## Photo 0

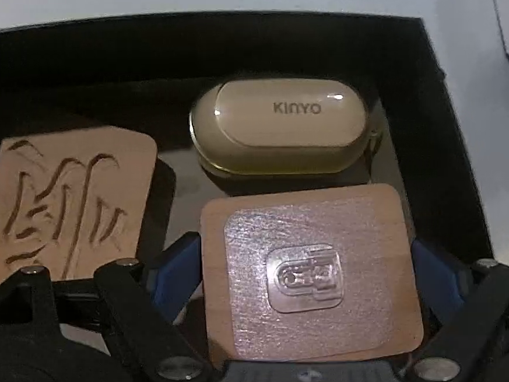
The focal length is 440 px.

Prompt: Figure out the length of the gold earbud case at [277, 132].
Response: 7.0 cm

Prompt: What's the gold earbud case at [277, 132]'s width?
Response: 3.8 cm

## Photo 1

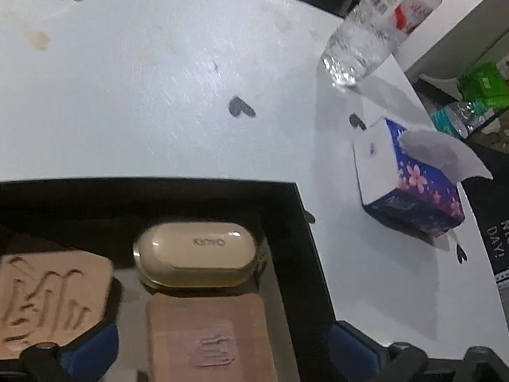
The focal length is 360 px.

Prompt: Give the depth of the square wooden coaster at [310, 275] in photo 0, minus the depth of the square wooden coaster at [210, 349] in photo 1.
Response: -7.3 cm

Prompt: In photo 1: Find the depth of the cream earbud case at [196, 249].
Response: 19.7 cm

